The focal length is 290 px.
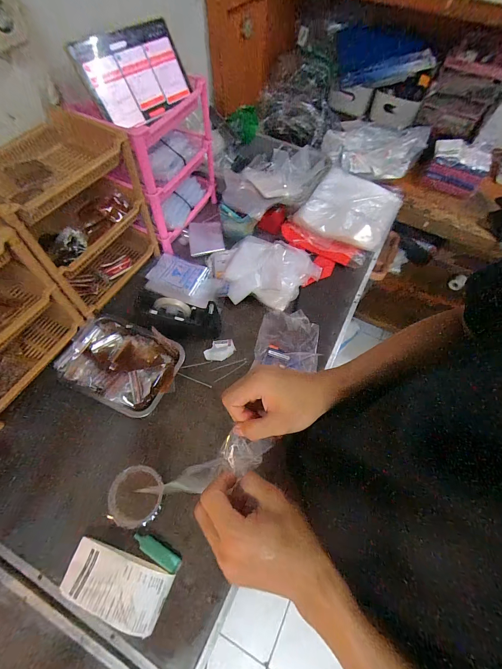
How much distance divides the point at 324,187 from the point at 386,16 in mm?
633

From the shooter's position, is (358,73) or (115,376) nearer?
(115,376)

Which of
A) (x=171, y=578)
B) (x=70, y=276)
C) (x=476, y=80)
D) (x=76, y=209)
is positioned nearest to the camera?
(x=171, y=578)

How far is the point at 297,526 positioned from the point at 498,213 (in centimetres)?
134.2

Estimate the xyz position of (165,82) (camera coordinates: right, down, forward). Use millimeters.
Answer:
(-208, -613, 706)

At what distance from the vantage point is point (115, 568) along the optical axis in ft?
1.616

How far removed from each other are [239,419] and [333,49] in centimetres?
142.0

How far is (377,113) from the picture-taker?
1252mm

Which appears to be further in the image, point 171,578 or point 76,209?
point 76,209

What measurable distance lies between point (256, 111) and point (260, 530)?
3.948 feet

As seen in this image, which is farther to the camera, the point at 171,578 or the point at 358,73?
the point at 358,73

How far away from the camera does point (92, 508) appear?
0.571 m

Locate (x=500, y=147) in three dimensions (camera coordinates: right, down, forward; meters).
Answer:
(1.051, -0.788, 1.225)

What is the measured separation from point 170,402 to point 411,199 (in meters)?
1.073

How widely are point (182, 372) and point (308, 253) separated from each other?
1.679 ft

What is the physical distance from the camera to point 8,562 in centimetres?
52.1

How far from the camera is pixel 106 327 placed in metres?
0.717

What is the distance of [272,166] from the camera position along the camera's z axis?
3.254ft

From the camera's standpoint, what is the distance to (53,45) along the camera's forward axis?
1.815 ft

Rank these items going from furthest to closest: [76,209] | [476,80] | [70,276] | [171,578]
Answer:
[476,80] > [70,276] > [76,209] > [171,578]

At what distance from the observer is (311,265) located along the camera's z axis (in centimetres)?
85.3

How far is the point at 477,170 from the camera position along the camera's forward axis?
103.2 cm

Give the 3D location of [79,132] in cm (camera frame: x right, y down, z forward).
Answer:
(-35.0, -41.1, 59.3)
